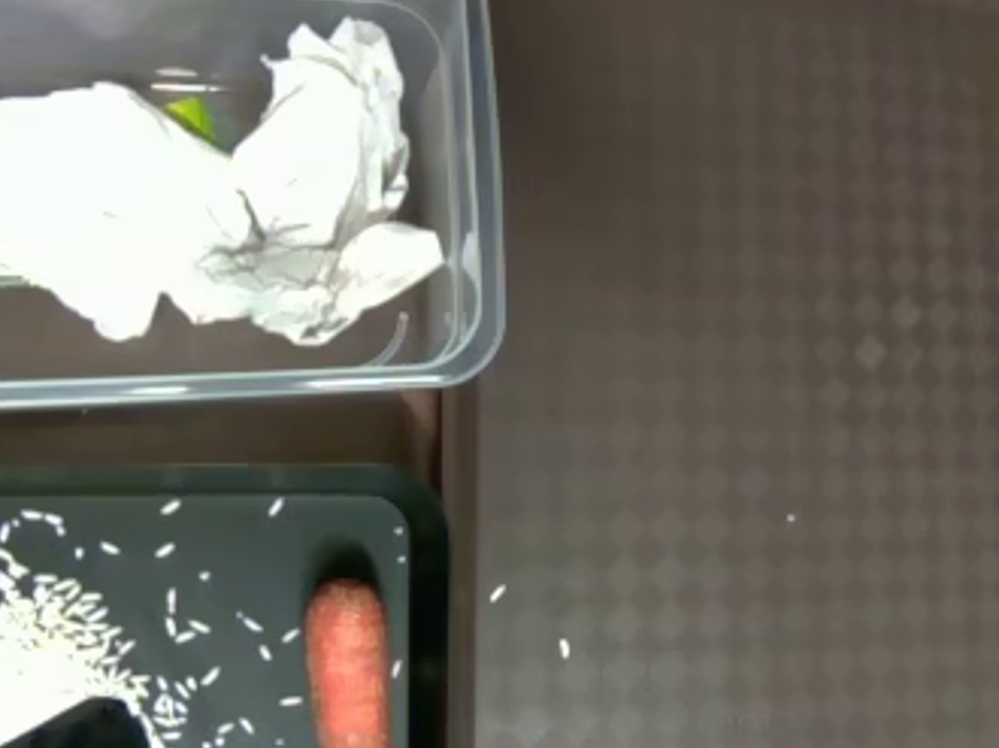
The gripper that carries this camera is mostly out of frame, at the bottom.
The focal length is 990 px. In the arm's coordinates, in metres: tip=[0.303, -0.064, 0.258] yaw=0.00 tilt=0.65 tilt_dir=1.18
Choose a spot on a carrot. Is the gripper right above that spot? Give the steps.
Carrot: pixel (349, 613)
Spot straight below the gripper: (379, 592)
Error right in the image: about -0.011 m
Error up in the image: about -0.005 m
Image right, in the arm's axes = (cos(yaw), sin(yaw)) = (cos(0.00), sin(0.00)) = (1.000, 0.000)
Image up, in the arm's axes = (-sin(yaw), cos(yaw)) = (0.000, 1.000)
Move = error right * image right + error up * image up = -0.011 * (1.000, 0.000) + (-0.005) * (0.000, 1.000) = (-0.011, -0.005) m
Goal = tip + move = (0.303, -0.064) + (-0.011, -0.005) = (0.292, -0.069) m
Length of the move = sqrt((-0.011)^2 + (-0.005)^2) = 0.012 m
Lined up (within 0.02 m)? 0.012 < 0.02, so yes
